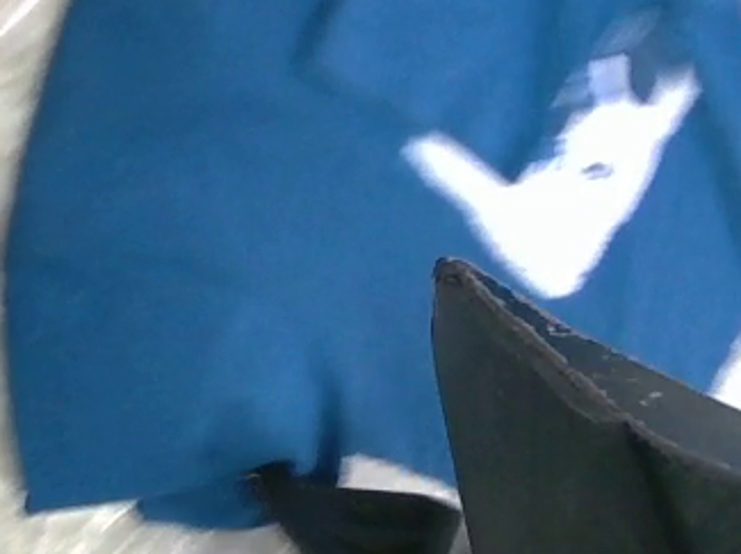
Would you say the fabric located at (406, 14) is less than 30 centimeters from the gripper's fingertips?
yes
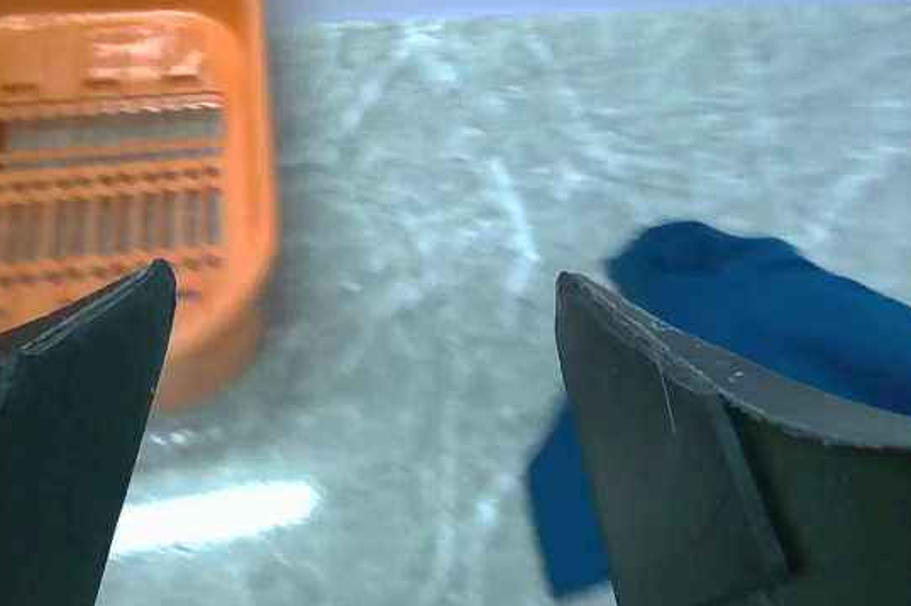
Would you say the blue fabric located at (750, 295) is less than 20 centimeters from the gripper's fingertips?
no
